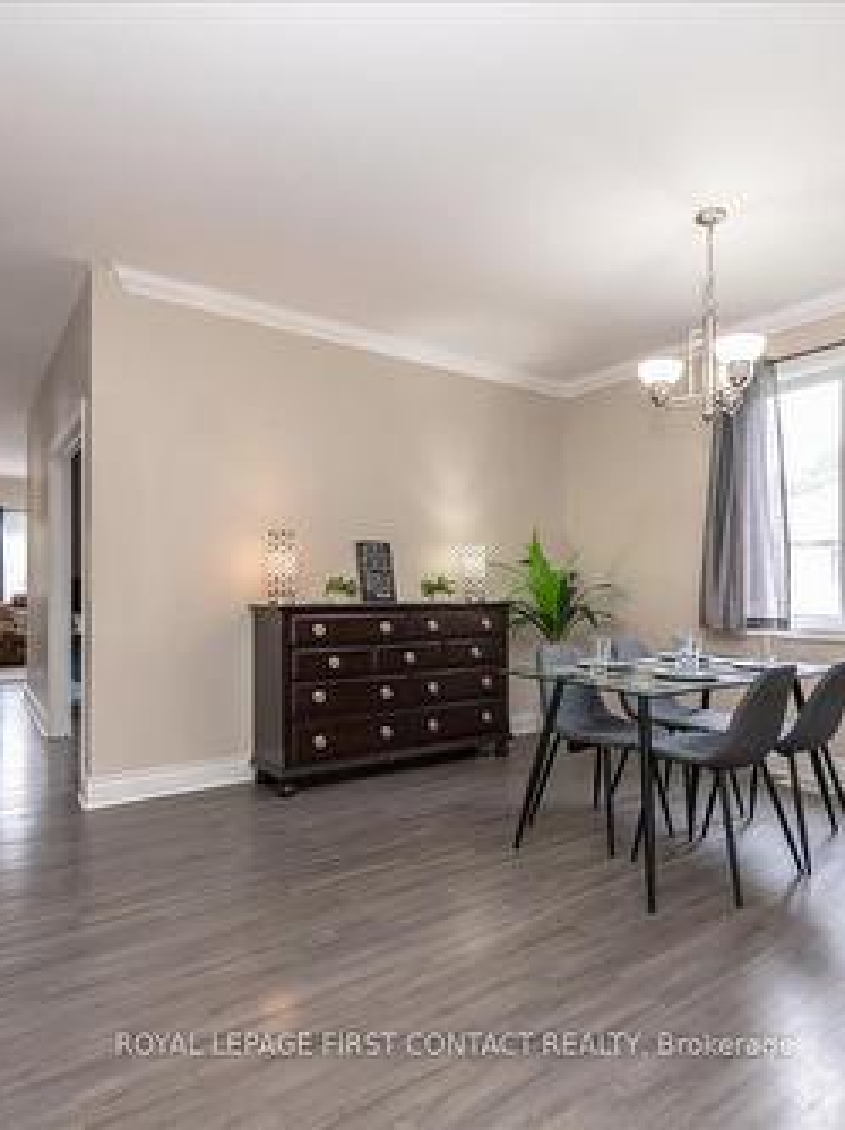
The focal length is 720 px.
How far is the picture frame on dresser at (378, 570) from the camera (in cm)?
453.7
